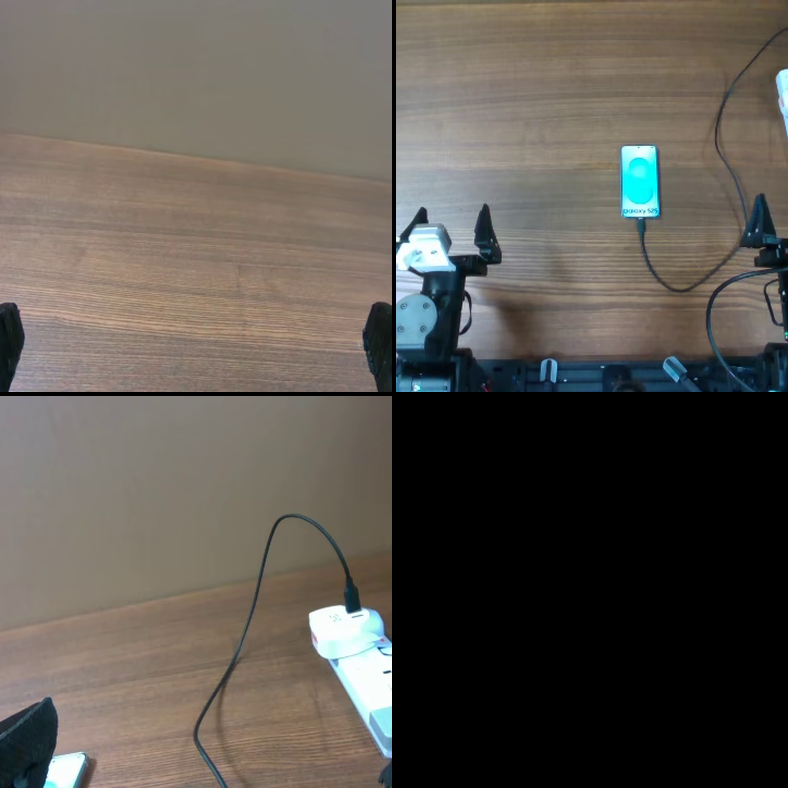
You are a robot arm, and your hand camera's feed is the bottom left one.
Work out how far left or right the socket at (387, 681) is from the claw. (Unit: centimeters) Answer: 14.3 cm right
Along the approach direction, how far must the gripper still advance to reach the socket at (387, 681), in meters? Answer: 0.180 m
